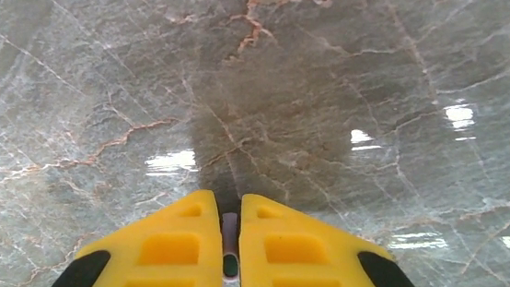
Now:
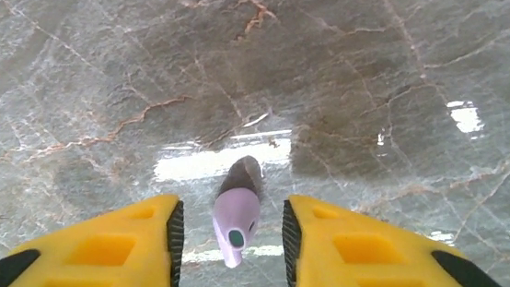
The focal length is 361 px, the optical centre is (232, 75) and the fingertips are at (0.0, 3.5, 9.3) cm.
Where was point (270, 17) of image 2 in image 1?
[266, 36]
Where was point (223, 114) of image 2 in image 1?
[213, 139]
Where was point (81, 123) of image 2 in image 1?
[58, 144]
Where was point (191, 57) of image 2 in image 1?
[178, 77]
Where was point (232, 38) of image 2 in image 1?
[223, 57]
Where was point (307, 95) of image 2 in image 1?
[306, 120]
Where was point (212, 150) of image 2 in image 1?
[201, 176]
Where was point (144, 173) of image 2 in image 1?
[128, 197]
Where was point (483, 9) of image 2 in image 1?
[506, 31]
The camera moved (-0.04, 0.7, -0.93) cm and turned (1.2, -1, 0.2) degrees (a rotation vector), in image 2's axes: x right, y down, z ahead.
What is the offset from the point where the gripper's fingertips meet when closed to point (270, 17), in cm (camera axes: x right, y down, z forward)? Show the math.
Same point in image 1: (266, 36)
Lens distortion: small
With the camera's turn undone = (266, 36) rotated by (-1.2, 1, -0.2) degrees = (272, 43)
Shift in y = 43 - 17 = 26 px
Pixels from centre = 43 - 75 = -32 px
Depth = (focal length * move down - pixels from centre * move ahead) / shift = (361 * 0.7 - (-32) * (-0.93)) / 26 = (252.7 - 29.76) / 26 = 222.94 / 26 = 8.6 cm
Right of the camera = (x - centre x) * depth / focal length = (270 - 232) * 8.6 / 361 = 0.9 cm
Down from the camera = (y - centre y) * depth / focal length = (17 - 75) * 8.6 / 361 = -1.4 cm
Offset = (right, down, depth) - fingertips = (0.9, -1.4, 8.6) - (0.0, 3.5, 9.3) = (0.9, -4.9, -0.7) cm
Between the fingers? no
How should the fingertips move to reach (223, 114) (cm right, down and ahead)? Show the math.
Same point in image 1: (213, 139)
Lens distortion: small
With the camera's turn undone = (213, 139) rotated by (-1.2, 1, -0.2) degrees = (219, 147)
Shift in y = 147 - 114 = 33 px
Pixels from centre = 147 - 75 = 72 px
Depth = (focal length * move down - pixels from centre * move ahead) / shift = (361 * 0.7 - 72 * (-0.93)) / 33 = (252.7 - (-66.96)) / 33 = 319.66 / 33 = 9.7 cm
Right of the camera = (x - centre x) * depth / focal length = (223 - 232) * 9.7 / 361 = -0.2 cm
Down from the camera = (y - centre y) * depth / focal length = (114 - 75) * 9.7 / 361 = 1.0 cm
Offset = (right, down, depth) - fingertips = (-0.2, 1.0, 9.7) - (0.0, 3.5, 9.3) = (-0.2, -2.5, 0.4) cm
Between the fingers? no
